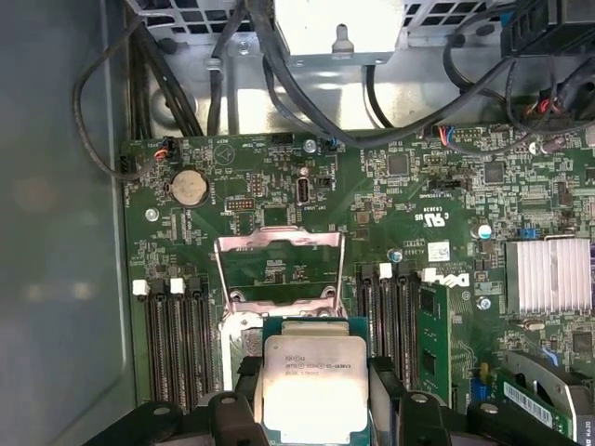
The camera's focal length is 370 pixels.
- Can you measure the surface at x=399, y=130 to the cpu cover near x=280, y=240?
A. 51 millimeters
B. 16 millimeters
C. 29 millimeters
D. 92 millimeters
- D
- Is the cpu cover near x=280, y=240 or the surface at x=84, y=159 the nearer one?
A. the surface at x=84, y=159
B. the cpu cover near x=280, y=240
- A
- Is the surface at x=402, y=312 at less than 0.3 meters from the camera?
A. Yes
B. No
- A
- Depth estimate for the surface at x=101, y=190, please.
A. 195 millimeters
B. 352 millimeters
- A
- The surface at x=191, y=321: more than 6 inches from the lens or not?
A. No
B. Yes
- B
